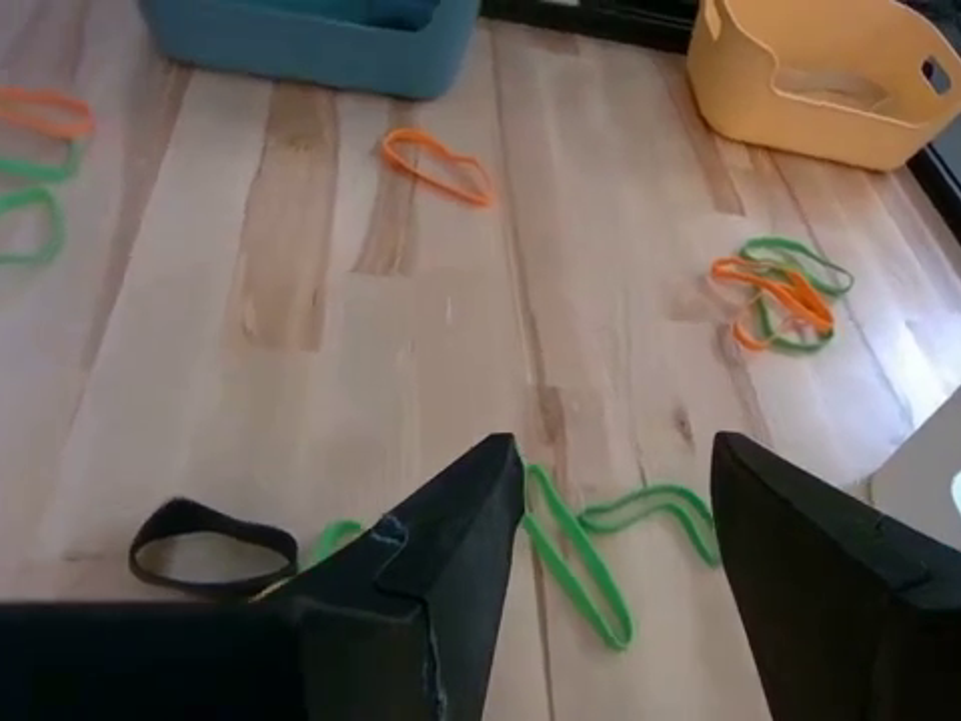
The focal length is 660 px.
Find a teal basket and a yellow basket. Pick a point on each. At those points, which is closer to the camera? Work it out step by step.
Teal basket: at (379, 47), depth ≈ 38.1 cm
Yellow basket: at (833, 79), depth ≈ 56.6 cm
Depths: 38.1 < 56.6
Closer: teal basket
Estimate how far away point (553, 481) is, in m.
0.287
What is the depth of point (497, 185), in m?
0.394
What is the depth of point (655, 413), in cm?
32.3
